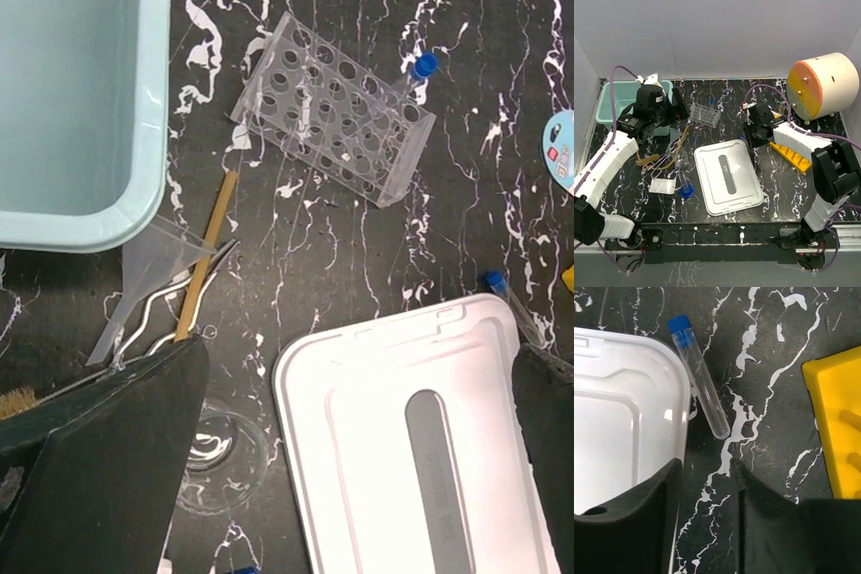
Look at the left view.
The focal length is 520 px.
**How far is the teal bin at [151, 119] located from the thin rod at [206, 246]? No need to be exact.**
5 inches

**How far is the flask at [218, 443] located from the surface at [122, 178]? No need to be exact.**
8 inches

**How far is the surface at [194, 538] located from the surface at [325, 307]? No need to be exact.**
7 inches

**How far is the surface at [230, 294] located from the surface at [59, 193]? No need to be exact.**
5 inches

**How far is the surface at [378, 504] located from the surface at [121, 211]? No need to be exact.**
11 inches

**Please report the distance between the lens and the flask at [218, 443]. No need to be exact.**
14 inches

